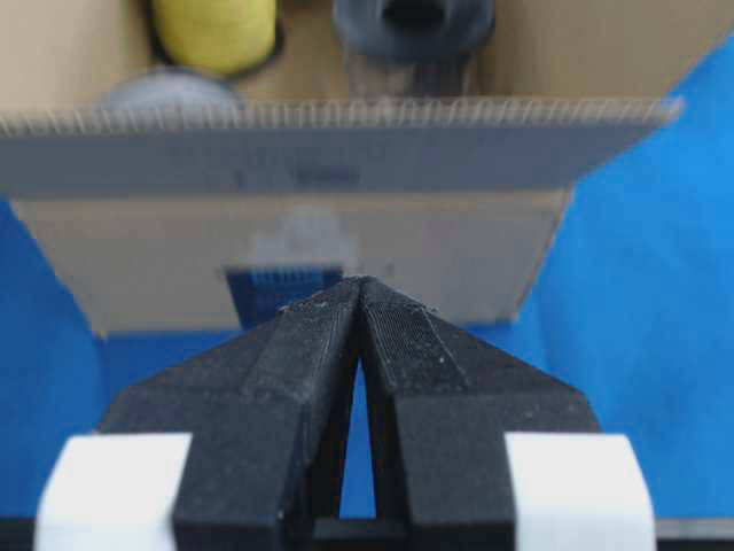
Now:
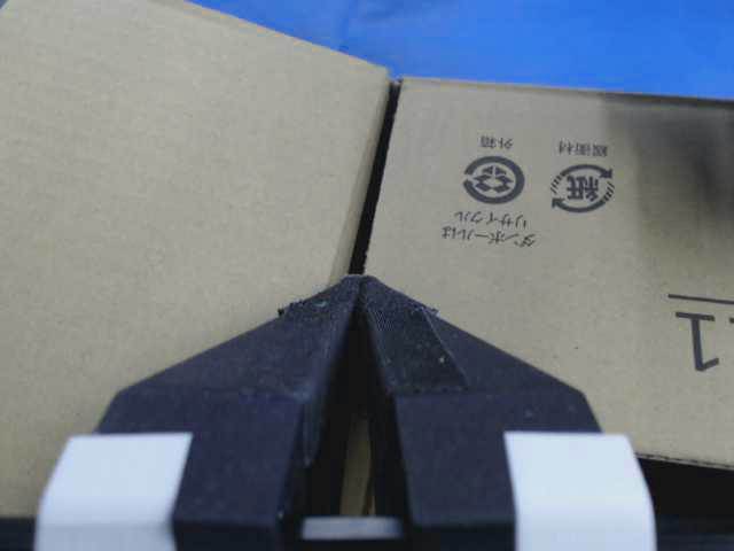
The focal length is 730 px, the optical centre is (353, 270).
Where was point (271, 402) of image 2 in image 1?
on the gripper
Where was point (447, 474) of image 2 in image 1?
on the gripper
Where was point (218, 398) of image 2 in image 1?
on the gripper
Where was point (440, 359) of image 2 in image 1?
on the gripper
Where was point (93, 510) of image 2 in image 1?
moved
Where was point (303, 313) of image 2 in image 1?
on the gripper
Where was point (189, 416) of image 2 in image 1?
on the gripper
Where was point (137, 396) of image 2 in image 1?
on the gripper
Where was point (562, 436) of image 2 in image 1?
on the gripper
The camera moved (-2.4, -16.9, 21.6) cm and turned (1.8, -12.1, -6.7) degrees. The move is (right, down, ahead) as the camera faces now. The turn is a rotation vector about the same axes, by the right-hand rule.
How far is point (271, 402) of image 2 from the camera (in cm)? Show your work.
In image 1: it moves with the camera, so can't triangulate
Depth ≈ 7.4 cm
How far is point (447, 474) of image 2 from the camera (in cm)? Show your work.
In image 1: it moves with the camera, so can't triangulate
Depth ≈ 6.7 cm
